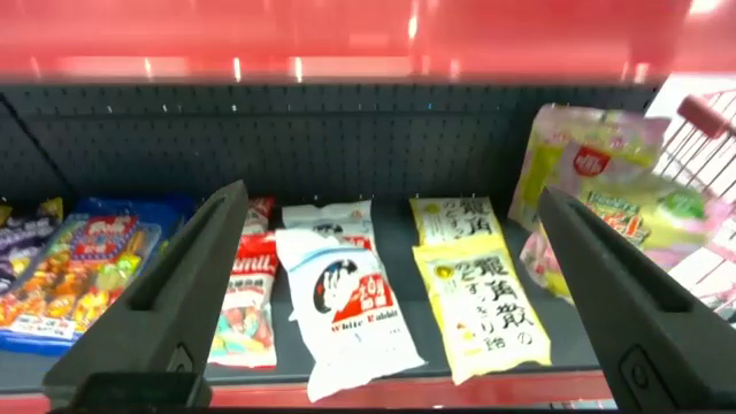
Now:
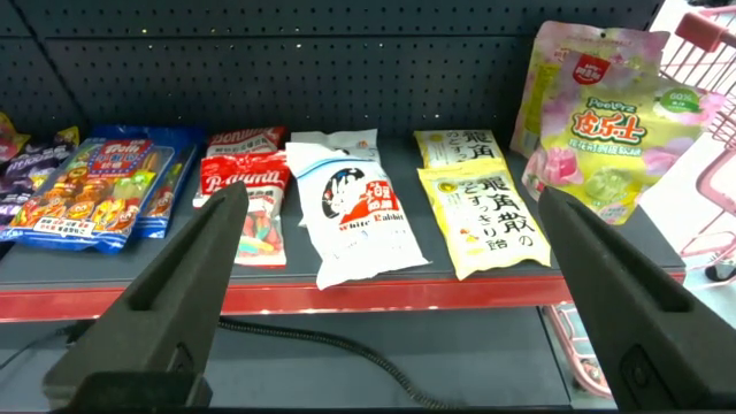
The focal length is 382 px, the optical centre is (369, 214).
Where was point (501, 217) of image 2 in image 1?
[500, 310]
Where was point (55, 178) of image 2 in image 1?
[36, 265]
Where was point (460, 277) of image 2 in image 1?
[457, 382]
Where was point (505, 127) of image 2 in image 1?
[503, 195]
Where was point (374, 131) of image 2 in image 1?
[368, 202]
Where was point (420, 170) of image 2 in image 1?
[415, 249]
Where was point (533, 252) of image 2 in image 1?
[532, 351]
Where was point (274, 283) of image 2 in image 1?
[263, 386]
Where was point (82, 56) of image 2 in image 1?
[65, 133]
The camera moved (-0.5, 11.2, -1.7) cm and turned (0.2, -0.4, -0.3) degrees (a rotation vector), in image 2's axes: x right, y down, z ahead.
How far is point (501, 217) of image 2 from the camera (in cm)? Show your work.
Same point in image 1: (500, 310)
Lens distortion: small
Without the rotation = (500, 310) rotated by (-0.2, 0.4, 0.3) degrees = (503, 312)
Shift in y = 312 - 217 = 95 px
Pixels from centre = 312 - 214 = 98 px
Depth = (focal length · move down - pixels from centre · move ahead) / shift = (382 · 11.2 - 98 · (-1.7)) / 95 = (4278.4 - (-166.6)) / 95 = 4445 / 95 = 46.8 cm
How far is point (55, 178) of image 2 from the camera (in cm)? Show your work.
Same point in image 1: (36, 265)
Lens distortion: small
Without the rotation = (36, 265) rotated by (-0.2, 0.4, 0.3) degrees = (40, 264)
Shift in y = 264 - 178 = 86 px
Pixels from centre = 264 - 214 = 50 px
Depth = (focal length · move down - pixels from centre · move ahead) / shift = (382 · 11.2 - 50 · (-1.7)) / 86 = (4278.4 - (-85)) / 86 = 4363.4 / 86 = 50.7 cm
